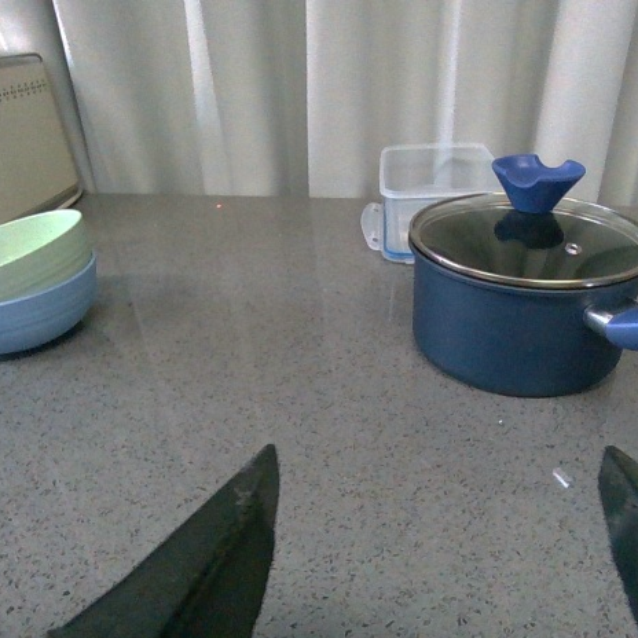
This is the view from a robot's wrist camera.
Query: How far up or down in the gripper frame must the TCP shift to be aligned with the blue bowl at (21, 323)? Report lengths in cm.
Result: In the gripper's frame, the vertical correction needed to align with the blue bowl at (21, 323) is 11.4 centimeters down.
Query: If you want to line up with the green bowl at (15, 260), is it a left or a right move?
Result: Left, no doubt.
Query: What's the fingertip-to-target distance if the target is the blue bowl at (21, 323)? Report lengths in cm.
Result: 38.8 centimeters away.
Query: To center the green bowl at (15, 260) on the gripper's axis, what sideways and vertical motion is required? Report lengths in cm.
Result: It's 25.8 centimeters to the left and 6.9 centimeters down.
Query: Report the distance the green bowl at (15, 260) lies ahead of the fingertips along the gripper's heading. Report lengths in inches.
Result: 10.5 inches from the fingertips.
